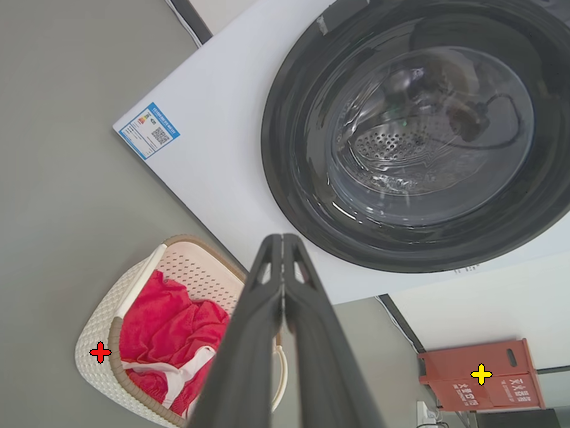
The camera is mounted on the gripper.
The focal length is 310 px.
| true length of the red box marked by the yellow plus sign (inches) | 19 |
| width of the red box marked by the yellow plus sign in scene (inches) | 13 |
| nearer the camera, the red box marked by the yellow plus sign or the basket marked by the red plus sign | basket |
